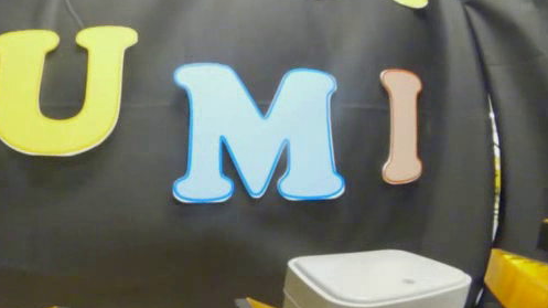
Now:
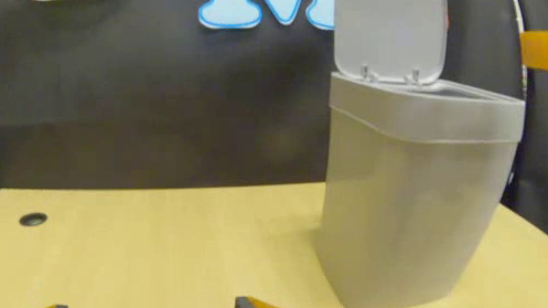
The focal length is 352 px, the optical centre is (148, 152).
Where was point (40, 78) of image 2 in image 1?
[17, 227]
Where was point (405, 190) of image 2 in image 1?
out of view
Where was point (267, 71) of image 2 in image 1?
[233, 237]
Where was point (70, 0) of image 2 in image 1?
[53, 158]
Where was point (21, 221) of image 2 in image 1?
out of view
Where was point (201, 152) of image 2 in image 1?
out of view
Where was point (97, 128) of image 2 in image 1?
[67, 280]
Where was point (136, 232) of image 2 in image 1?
out of view
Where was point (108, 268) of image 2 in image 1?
out of view
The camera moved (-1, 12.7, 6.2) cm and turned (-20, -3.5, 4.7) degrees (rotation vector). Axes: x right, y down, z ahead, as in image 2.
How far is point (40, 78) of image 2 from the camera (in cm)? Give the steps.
In image 1: (17, 227)
Lens distortion: too large to triangulate
Estimated depth ≈ 72.6 cm
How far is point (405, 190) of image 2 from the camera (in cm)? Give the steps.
In image 1: out of view, so can't triangulate
Estimated depth ≈ 28.6 cm
